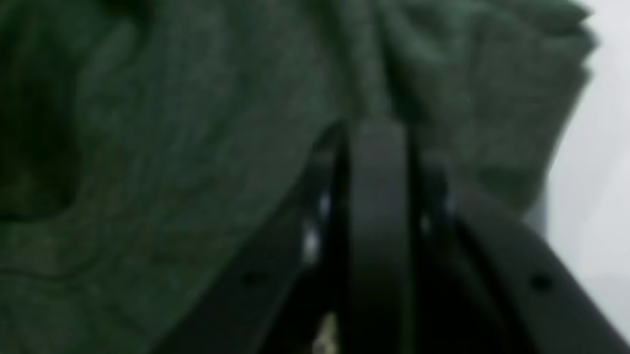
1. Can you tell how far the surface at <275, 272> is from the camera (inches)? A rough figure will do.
3 inches
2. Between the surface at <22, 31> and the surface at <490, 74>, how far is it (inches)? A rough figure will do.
6 inches
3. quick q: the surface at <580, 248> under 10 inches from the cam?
yes
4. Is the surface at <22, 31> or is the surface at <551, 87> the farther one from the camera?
the surface at <22, 31>
